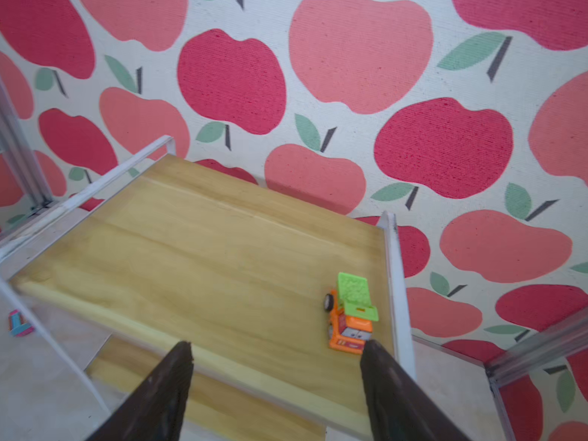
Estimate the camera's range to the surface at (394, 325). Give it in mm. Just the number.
202
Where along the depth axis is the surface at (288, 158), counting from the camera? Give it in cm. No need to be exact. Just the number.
45
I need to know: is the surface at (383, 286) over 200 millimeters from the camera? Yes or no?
yes
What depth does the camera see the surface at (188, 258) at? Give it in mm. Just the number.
220
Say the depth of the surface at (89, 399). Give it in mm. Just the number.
391
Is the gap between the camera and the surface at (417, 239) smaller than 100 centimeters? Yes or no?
yes
